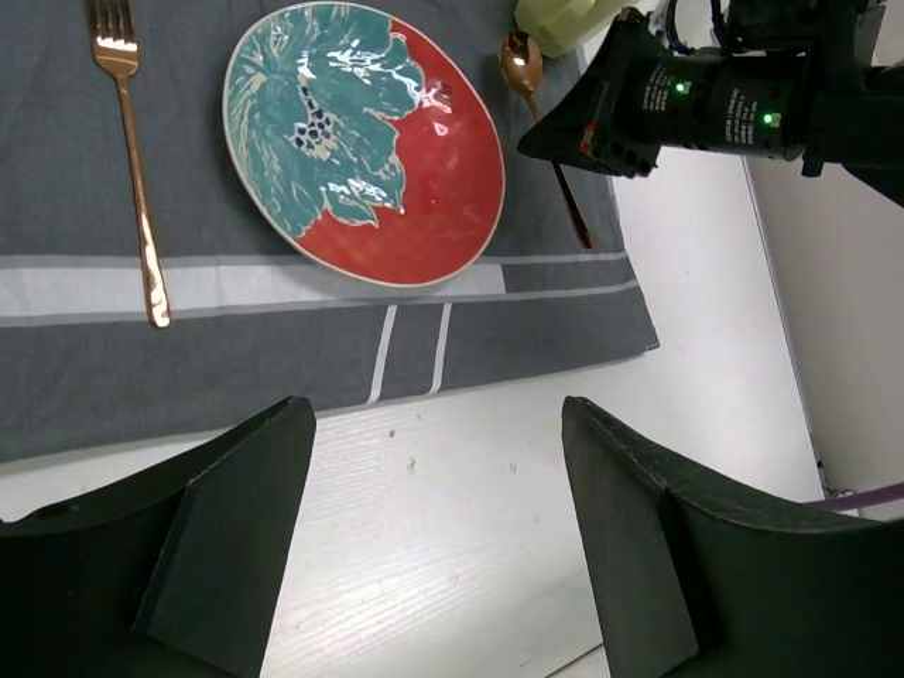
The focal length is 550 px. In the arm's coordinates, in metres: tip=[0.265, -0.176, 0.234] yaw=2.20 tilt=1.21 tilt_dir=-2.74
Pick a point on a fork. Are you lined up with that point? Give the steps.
Fork: at (115, 45)
Spot straight below the gripper: (253, 454)
Error right in the picture: about -0.105 m
Error up in the picture: about 0.232 m
Picture right, in the arm's axes = (cos(yaw), sin(yaw)) = (cos(2.20), sin(2.20)) = (-0.589, 0.808)
Picture up, in the arm's axes = (-sin(yaw), cos(yaw)) = (-0.808, -0.589)
Move = error right * picture right + error up * picture up = -0.105 * (-0.589, 0.808) + 0.232 * (-0.808, -0.589) = (-0.126, -0.221) m
Target = tip + move = (0.265, -0.176) + (-0.126, -0.221) = (0.139, -0.397) m
Length of the move = sqrt((-0.126)^2 + (-0.221)^2) = 0.254 m
Lined up (within 0.02 m)? 0.254 >= 0.02, so no
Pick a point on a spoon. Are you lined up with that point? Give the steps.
Spoon: at (519, 52)
Spot straight below the gripper: (253, 454)
Error right in the picture: about 0.179 m
Error up in the picture: about 0.342 m
Picture right, in the arm's axes = (cos(yaw), sin(yaw)) = (cos(2.20), sin(2.20)) = (-0.589, 0.808)
Picture up, in the arm's axes = (-sin(yaw), cos(yaw)) = (-0.808, -0.589)
Move = error right * picture right + error up * picture up = 0.179 * (-0.589, 0.808) + 0.342 * (-0.808, -0.589) = (-0.382, -0.057) m
Target = tip + move = (0.265, -0.176) + (-0.382, -0.057) = (-0.117, -0.233) m
Length of the move = sqrt((-0.382)^2 + (-0.057)^2) = 0.386 m
Lined up (within 0.02 m)? 0.386 >= 0.02, so no
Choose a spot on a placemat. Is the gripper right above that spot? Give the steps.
Placemat: at (271, 325)
Spot straight below the gripper: (253, 454)
Error right in the picture: about 0.003 m
Error up in the picture: about 0.081 m
Picture right, in the arm's axes = (cos(yaw), sin(yaw)) = (cos(2.20), sin(2.20)) = (-0.589, 0.808)
Picture up, in the arm's axes = (-sin(yaw), cos(yaw)) = (-0.808, -0.589)
Move = error right * picture right + error up * picture up = 0.003 * (-0.589, 0.808) + 0.081 * (-0.808, -0.589) = (-0.067, -0.045) m
Target = tip + move = (0.265, -0.176) + (-0.067, -0.045) = (0.198, -0.221) m
Length of the move = sqrt((-0.067)^2 + (-0.045)^2) = 0.081 m
Lined up (within 0.02 m)? 0.081 >= 0.02, so no
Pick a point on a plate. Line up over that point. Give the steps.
Plate: at (362, 140)
Spot straight below the gripper: (253, 454)
Error right in the picture: about 0.052 m
Error up in the picture: about 0.227 m
Picture right, in the arm's axes = (cos(yaw), sin(yaw)) = (cos(2.20), sin(2.20)) = (-0.589, 0.808)
Picture up, in the arm's axes = (-sin(yaw), cos(yaw)) = (-0.808, -0.589)
Move = error right * picture right + error up * picture up = 0.052 * (-0.589, 0.808) + 0.227 * (-0.808, -0.589) = (-0.214, -0.092) m
Target = tip + move = (0.265, -0.176) + (-0.214, -0.092) = (0.051, -0.268) m
Length of the move = sqrt((-0.214)^2 + (-0.092)^2) = 0.233 m
Lined up to begin with (within 0.02 m)? 0.233 >= 0.02, so no
